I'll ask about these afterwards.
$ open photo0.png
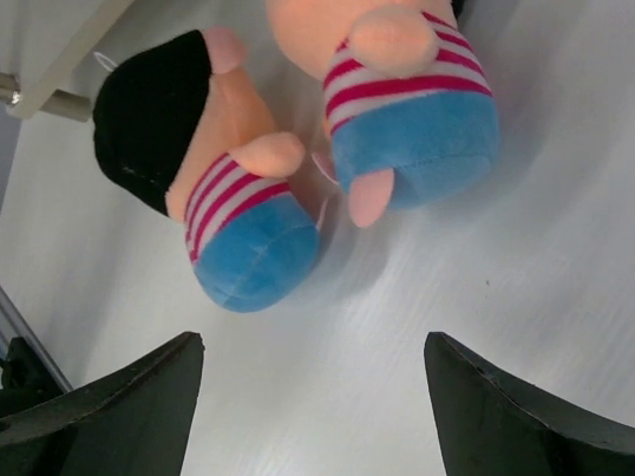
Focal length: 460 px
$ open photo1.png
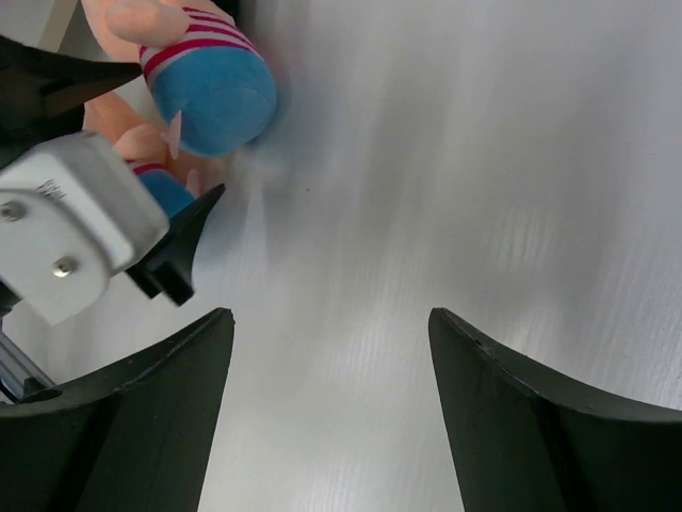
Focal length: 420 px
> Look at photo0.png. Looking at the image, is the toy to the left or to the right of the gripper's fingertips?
left
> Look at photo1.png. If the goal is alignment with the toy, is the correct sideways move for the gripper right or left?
left
